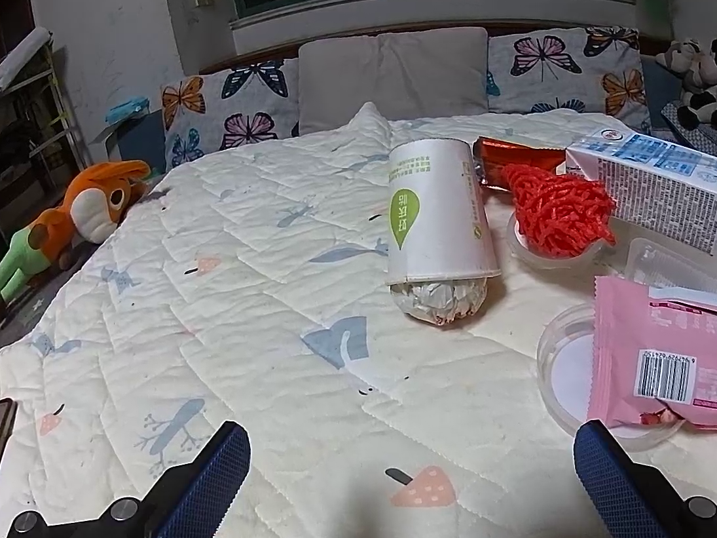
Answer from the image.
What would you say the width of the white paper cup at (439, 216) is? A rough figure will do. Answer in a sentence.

The estimated width of the white paper cup at (439, 216) is 53 millimetres.

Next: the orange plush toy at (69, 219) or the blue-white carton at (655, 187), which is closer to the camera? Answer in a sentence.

From the camera's viewpoint, the closer of the orange plush toy at (69, 219) and the blue-white carton at (655, 187) is the blue-white carton.

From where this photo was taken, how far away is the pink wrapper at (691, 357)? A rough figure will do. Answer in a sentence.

The camera depth at the pink wrapper at (691, 357) is 155 millimetres.

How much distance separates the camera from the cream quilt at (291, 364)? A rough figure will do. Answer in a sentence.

Measured from the camera, the cream quilt at (291, 364) is 241 millimetres away.

